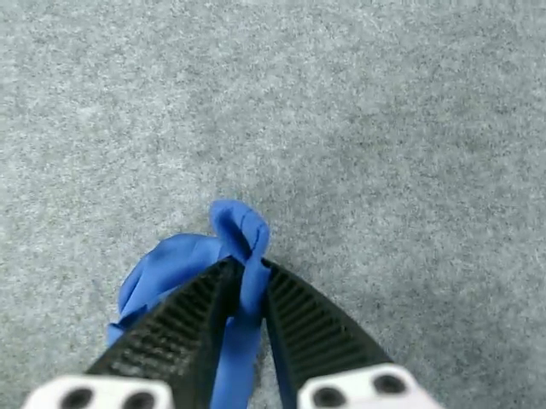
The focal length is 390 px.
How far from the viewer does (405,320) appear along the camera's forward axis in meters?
0.231

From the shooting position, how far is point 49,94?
0.900 feet

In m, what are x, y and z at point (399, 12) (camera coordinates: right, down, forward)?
(0.083, -0.118, 0.245)

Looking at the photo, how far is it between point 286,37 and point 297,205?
111 mm

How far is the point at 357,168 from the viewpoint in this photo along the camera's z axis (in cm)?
24.2

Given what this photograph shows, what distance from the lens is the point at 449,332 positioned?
0.227 m

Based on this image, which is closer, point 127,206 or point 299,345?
point 299,345

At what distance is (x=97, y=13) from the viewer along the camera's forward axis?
27.3cm

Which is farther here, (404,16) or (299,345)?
(404,16)

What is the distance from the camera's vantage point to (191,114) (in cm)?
26.0

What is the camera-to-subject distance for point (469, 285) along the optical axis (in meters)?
0.228

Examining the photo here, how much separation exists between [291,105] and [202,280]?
163mm

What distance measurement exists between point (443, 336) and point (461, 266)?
42 millimetres

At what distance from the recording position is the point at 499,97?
234 millimetres

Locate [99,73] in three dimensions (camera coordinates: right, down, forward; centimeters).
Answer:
(-11.7, -8.8, 27.0)

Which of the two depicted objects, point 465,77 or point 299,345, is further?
point 465,77

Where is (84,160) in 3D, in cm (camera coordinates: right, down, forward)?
(-12.6, -2.7, 26.7)

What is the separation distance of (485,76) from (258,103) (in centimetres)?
13.9

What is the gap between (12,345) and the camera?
0.858 feet

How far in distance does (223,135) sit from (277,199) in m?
0.056

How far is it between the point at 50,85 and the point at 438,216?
0.274 m
